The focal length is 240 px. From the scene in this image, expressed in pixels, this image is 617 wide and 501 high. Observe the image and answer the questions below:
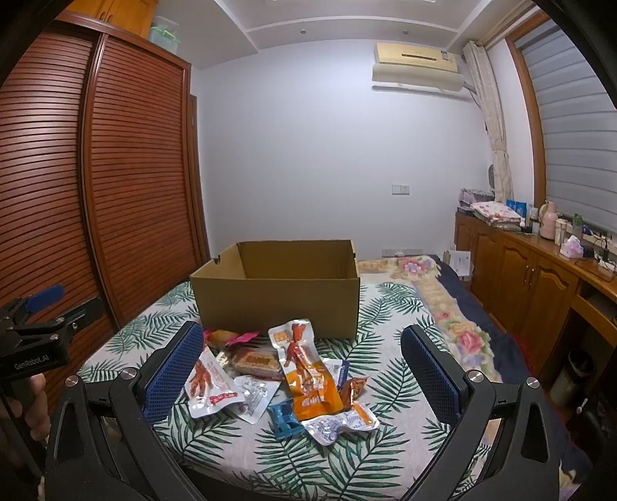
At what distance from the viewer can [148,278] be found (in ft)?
3.122

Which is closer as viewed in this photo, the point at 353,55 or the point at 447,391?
the point at 447,391

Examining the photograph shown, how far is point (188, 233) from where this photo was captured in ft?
4.236

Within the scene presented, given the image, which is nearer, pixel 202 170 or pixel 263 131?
pixel 263 131

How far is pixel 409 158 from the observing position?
6.214 ft

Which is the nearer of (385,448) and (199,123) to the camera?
(385,448)

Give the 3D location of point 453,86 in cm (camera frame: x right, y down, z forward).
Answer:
(143.3, -159.6, 145.6)

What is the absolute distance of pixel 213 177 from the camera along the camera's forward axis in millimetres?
2248

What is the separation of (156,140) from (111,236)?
21.83 inches

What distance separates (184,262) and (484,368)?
1491 mm

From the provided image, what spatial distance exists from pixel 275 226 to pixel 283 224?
0.079 m

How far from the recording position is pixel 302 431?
23.2cm

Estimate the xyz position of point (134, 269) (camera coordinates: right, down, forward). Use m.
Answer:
(-0.743, 0.059, 0.865)

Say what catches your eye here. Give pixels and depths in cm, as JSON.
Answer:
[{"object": "small blue packet", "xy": [284, 418], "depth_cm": 23.7}, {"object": "brown cake bar", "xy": [256, 362], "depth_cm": 33.7}, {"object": "flowered bedding", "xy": [444, 308], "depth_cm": 89.2}, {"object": "open cardboard box", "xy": [275, 298], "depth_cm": 39.4}, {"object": "orange packet", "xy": [306, 370], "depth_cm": 30.2}, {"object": "white chicken-foot packet", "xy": [208, 383], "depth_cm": 28.0}]

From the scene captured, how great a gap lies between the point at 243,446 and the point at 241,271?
1.552ft

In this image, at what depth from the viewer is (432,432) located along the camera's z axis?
19.7 cm

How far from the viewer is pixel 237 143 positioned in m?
2.105

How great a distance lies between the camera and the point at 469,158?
68.97 inches
